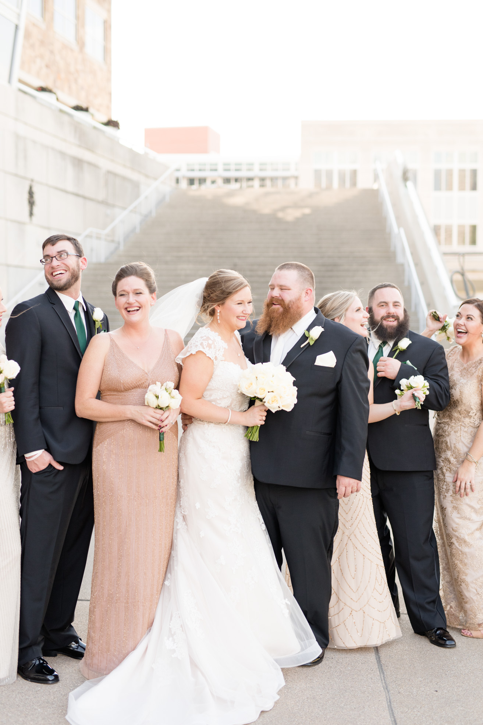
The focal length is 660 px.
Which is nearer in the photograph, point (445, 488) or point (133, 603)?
point (133, 603)

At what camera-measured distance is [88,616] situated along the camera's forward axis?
3.95 m

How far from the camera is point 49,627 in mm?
4035

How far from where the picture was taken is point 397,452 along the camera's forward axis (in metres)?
4.32

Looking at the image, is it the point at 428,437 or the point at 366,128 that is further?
the point at 366,128

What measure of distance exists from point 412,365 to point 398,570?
4.48ft

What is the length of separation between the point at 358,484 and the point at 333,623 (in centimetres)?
95

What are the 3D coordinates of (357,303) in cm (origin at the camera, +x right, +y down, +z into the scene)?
(79, -40, 446)

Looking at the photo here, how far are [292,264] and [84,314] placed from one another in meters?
1.32

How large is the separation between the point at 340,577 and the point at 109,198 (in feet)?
58.7

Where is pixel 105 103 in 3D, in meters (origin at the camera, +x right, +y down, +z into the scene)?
(-5.60, -10.66, 26.90)

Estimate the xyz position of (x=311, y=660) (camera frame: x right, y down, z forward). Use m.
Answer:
(0.40, 1.70, 3.76)

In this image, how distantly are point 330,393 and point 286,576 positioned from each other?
126 centimetres

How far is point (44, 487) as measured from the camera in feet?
12.3

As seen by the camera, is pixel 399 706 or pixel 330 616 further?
pixel 330 616

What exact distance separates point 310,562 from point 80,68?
24921mm

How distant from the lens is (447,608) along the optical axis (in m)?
4.45

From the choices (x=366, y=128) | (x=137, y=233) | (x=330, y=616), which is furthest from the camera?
(x=366, y=128)

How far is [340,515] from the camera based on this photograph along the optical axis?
4236mm

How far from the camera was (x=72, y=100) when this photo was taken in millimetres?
24034

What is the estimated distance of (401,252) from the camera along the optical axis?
16.5m

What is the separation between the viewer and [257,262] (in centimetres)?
1659

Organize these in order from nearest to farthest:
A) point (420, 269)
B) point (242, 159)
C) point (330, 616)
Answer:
1. point (330, 616)
2. point (420, 269)
3. point (242, 159)
